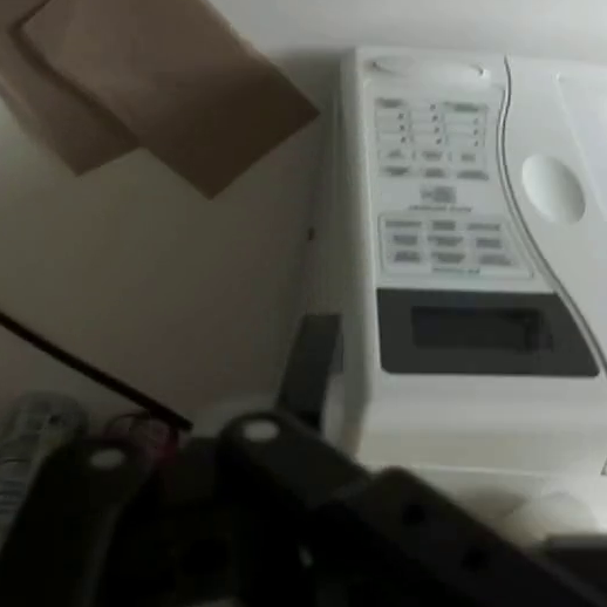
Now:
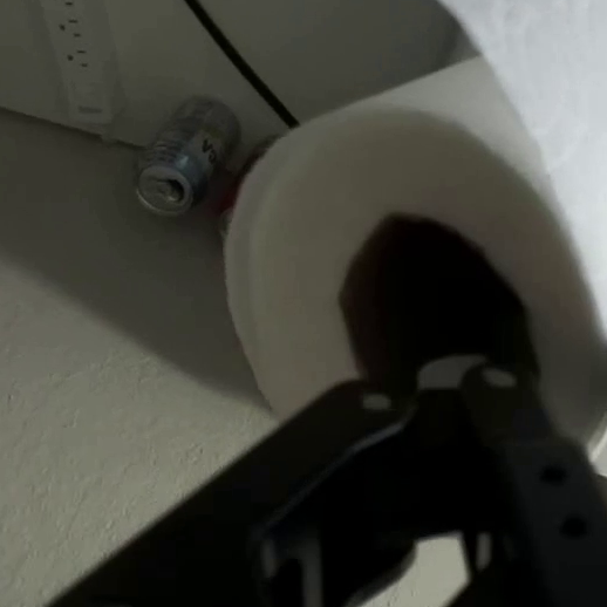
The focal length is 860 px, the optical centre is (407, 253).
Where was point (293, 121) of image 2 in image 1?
[147, 401]
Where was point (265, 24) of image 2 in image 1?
[88, 322]
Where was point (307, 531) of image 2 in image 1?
on the gripper
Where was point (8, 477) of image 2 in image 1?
out of view
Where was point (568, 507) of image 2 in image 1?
on the gripper
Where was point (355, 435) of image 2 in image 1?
on the gripper
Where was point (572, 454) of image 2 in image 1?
on the gripper
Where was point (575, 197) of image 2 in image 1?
out of view
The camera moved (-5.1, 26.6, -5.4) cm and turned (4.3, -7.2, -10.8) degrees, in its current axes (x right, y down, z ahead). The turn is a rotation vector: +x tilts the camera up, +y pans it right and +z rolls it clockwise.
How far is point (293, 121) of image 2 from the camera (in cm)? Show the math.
In image 1: (147, 401)
Lens distortion: small
With the camera's turn undone = (147, 401) rotated by (-4.3, 7.2, 10.8) degrees = (230, 422)
Parallax in y = 422 - 121 = 301 px
Pixels from centre = 422 - 253 = 169 px
Depth = (focal length × move down - pixels from centre × move ahead) / parallax = (860 × 26.6 - 169 × (-5.4)) / 301 = (22876 - (-912.6)) / 301 = 23788.6 / 301 = 79.0 cm
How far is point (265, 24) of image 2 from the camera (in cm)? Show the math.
In image 1: (88, 322)
Lens distortion: small
With the camera's turn undone = (88, 322) rotated by (-4.3, 7.2, 10.8) degrees = (191, 334)
Parallax in y = 334 - 24 = 310 px
Pixels from centre = 334 - 253 = 81 px
Depth = (focal length × move down - pixels from centre × move ahead) / parallax = (860 × 26.6 - 81 × (-5.4)) / 310 = (22876 - (-437.4)) / 310 = 23313.4 / 310 = 75.2 cm
